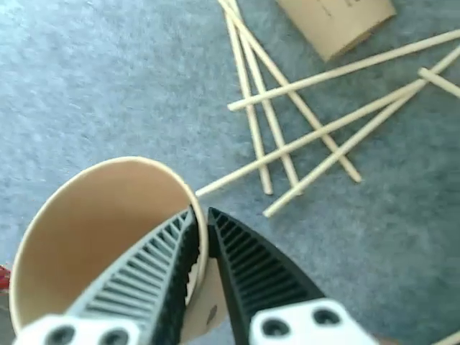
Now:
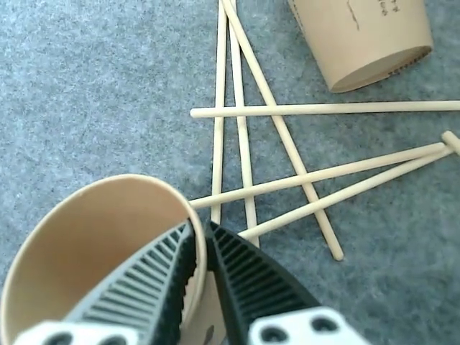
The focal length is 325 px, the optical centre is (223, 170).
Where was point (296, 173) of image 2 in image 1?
[314, 128]
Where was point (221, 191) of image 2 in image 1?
[264, 155]
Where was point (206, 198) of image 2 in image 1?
[252, 163]
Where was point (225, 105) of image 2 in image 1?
[251, 93]
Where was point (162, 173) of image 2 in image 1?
[219, 154]
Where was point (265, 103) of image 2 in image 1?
[280, 85]
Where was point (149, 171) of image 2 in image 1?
[210, 154]
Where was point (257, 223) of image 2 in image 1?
[295, 171]
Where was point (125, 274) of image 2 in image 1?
on the gripper
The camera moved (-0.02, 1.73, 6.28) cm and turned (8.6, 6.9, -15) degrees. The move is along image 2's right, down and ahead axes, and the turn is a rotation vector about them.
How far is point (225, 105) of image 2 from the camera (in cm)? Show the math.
Match in image 1: (251, 93)
Lens distortion: small
Without the rotation = (251, 93) rotated by (-8.6, -6.9, 15) degrees = (224, 147)
Parallax in y = 147 − 105 = 42 px
Pixels from centre = 147 − 170 = -23 px
Depth = (focal length × move down − pixels from centre × move ahead) ÷ parallax = (325 × 1.73 − (-23) × 6.28) ÷ 42 = (562.25 − (-144.44)) ÷ 42 = 706.69 ÷ 42 = 16.8 cm
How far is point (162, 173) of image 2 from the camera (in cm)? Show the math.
Match in image 1: (219, 154)
Lens distortion: small
Without the rotation = (219, 154) rotated by (-8.6, -6.9, 15) degrees = (178, 197)
Parallax in y = 197 − 173 = 24 px
Pixels from centre = 197 − 170 = 27 px
Depth = (focal length × move down − pixels from centre × move ahead) ÷ parallax = (325 × 1.73 − 27 × 6.28) ÷ 24 = (562.25 − 169.56) ÷ 24 = 392.69 ÷ 24 = 16.4 cm
